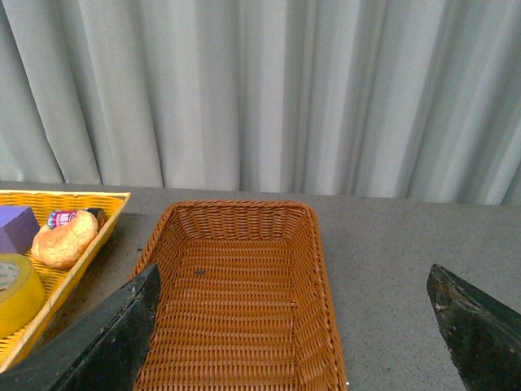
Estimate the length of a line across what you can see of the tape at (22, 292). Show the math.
True span ~ 8.9 cm
Edges: (22, 256), (22, 327)
Apparent span = 327 - 256 = 71 px
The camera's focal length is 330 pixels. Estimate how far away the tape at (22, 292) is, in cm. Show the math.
Distance = focal length * true span / apparent span = 330 * 8.9 / 71 = 41.4 cm
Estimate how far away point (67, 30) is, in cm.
57.7
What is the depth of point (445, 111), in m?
0.628
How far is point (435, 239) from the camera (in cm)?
56.7
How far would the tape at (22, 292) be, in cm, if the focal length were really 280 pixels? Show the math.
Distance = focal length * true span / apparent span = 280 * 8.9 / 71 = 35.1 cm
